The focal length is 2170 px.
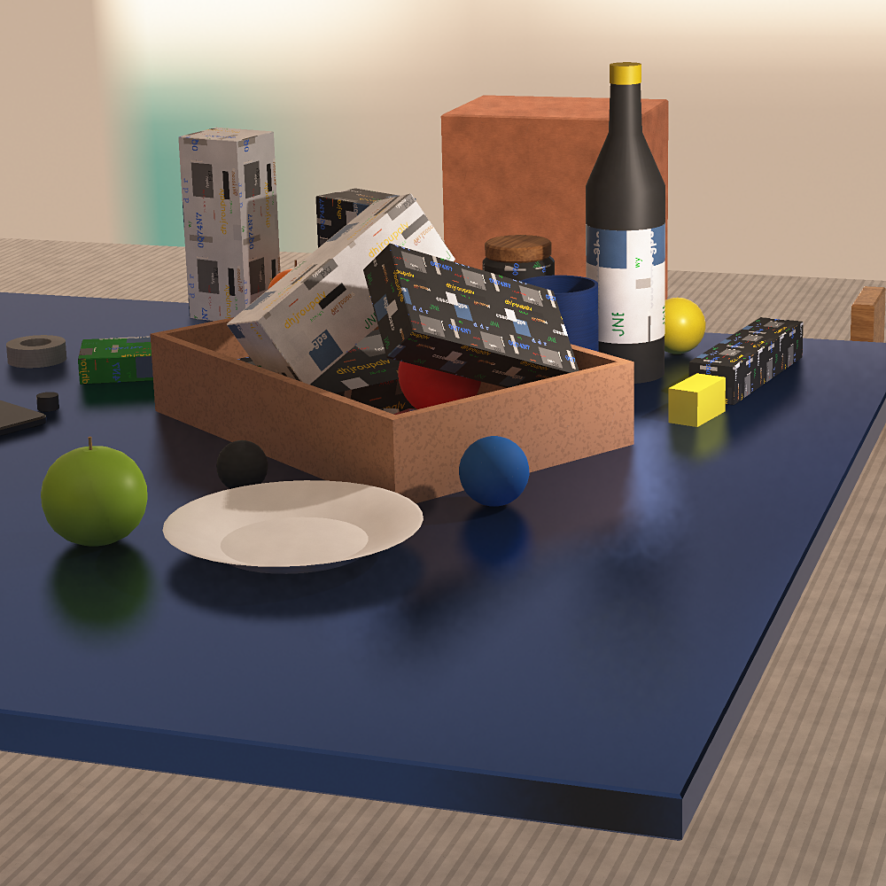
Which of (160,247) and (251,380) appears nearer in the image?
(251,380)

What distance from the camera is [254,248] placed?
7.682 ft

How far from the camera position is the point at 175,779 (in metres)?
3.34

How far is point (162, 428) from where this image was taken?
198.5 centimetres

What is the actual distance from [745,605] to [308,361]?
509 mm

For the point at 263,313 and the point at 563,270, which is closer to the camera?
the point at 263,313

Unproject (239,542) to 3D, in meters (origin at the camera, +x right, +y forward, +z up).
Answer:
(-0.157, 1.672, -0.077)

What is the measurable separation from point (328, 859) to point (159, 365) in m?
1.26

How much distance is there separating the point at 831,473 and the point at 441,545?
36.0 cm

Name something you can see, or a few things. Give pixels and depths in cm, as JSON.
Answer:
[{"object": "box", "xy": [466, 320], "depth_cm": 183.0}]

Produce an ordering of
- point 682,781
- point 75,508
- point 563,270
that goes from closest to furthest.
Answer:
point 682,781 < point 75,508 < point 563,270

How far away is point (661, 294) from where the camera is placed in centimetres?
208.3

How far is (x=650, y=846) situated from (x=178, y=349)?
140.3cm

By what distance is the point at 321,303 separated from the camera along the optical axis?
187.8cm

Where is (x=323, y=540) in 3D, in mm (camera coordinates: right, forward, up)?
(-92, 1671, -75)

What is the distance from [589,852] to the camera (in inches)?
121.38

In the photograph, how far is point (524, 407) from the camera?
5.948 feet

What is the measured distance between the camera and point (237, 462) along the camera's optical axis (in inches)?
70.05
